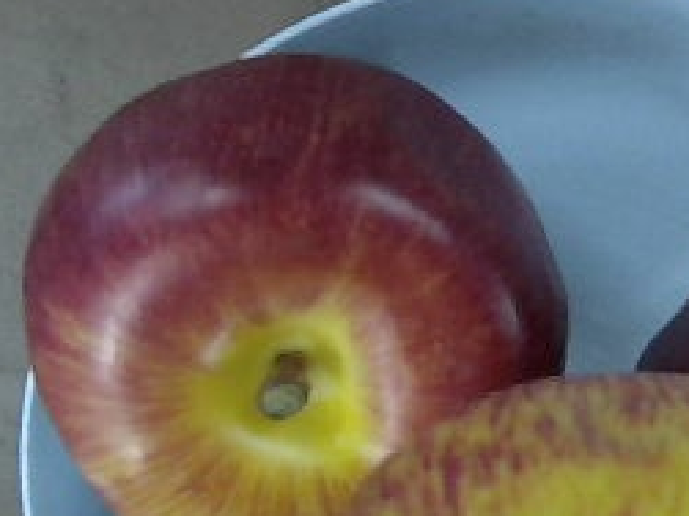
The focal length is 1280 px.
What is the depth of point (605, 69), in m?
0.214
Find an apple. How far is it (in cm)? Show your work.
Location: (289, 259)
Endpoints: (84, 468), (467, 123)
Apparent size = √((467 - 84)² + (468 - 123)²) = 515 px
Physical size ≈ 6.9 cm
Distance from the camera = focal length · physical size / apparent size = 1280 · 6.9 / 515 = 17.1 cm
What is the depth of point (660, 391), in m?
0.127
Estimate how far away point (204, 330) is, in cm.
16.2
